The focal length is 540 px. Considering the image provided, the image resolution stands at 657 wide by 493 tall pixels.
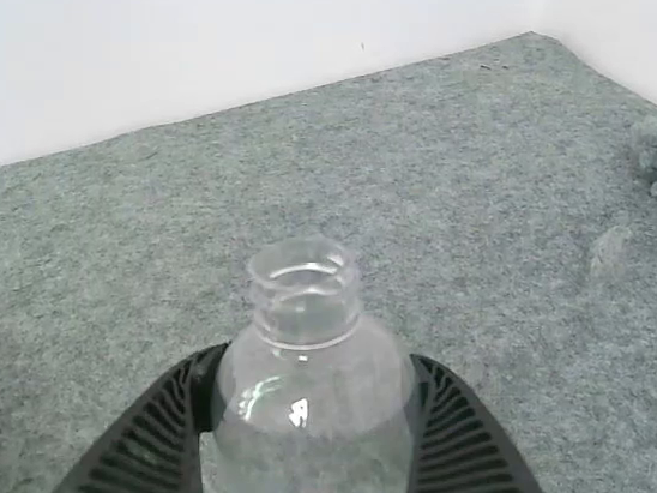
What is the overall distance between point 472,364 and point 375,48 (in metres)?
0.294

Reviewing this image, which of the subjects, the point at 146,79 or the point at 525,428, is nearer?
the point at 525,428

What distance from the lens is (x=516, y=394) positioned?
24.7cm

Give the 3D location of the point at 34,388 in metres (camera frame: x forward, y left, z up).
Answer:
(0.269, 0.147, -0.071)

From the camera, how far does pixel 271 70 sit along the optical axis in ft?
1.397

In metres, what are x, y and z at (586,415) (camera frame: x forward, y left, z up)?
(0.237, -0.113, -0.074)

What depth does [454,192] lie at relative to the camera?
13.63 inches

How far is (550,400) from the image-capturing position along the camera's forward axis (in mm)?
243

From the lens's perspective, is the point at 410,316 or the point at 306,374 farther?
the point at 410,316

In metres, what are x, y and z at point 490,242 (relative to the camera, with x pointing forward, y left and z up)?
(0.314, -0.094, 0.002)

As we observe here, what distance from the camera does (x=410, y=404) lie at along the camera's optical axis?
11.0 centimetres

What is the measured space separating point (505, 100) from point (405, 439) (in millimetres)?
362

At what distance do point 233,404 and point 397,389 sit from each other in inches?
1.33

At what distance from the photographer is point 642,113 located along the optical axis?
0.398 m

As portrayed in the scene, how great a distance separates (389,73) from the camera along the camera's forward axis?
1.482ft

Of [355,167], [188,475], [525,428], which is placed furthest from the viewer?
[355,167]

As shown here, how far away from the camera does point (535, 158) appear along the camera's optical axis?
0.366 meters

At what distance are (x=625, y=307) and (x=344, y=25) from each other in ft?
0.950

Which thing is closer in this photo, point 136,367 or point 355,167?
point 136,367

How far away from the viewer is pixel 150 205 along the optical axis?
1.160 ft

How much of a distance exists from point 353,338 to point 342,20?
0.370 metres

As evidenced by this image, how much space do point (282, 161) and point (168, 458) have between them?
30.2cm

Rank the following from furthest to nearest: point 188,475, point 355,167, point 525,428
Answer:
point 355,167 → point 525,428 → point 188,475
